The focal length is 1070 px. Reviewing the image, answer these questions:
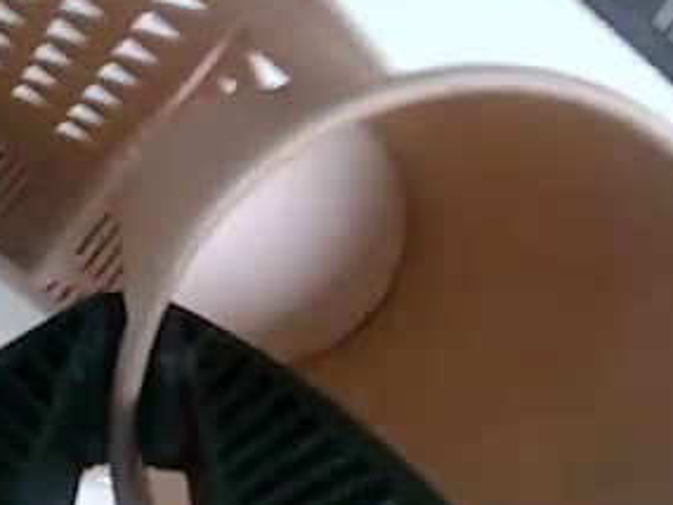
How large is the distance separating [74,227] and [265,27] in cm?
11.9

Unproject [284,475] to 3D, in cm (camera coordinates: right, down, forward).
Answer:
(-0.5, 2.1, 10.3)

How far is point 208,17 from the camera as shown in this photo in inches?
8.34

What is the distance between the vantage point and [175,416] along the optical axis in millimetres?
121

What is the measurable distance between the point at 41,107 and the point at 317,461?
19.4cm

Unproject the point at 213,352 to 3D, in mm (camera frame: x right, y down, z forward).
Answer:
(-14, 12, 125)

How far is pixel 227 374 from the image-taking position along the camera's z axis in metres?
0.120

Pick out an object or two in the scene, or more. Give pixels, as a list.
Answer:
- held cup (534,317)

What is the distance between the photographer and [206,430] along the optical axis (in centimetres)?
11.1

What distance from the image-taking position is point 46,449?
0.344 feet

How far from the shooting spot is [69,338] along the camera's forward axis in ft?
0.403

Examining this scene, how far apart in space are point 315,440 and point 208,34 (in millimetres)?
126

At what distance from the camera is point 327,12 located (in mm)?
195

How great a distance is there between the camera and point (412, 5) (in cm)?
39.0
